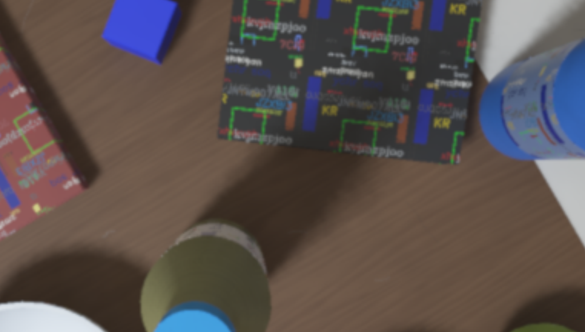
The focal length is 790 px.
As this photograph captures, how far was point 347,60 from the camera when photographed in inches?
18.43

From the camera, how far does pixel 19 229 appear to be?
0.48m

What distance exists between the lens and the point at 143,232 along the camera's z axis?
1.604ft

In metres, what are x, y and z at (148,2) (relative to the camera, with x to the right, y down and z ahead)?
(-0.084, -0.094, 0.455)

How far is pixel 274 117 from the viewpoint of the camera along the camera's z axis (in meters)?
0.47

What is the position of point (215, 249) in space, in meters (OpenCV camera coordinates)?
(-0.034, 0.037, 0.346)

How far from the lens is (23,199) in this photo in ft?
1.52

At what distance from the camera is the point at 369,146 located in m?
0.47

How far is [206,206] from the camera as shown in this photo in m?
0.49

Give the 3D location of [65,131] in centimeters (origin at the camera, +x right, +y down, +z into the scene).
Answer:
(-14.3, -2.2, 48.6)

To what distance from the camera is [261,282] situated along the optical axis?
13.77 inches

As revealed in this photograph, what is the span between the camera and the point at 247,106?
465mm
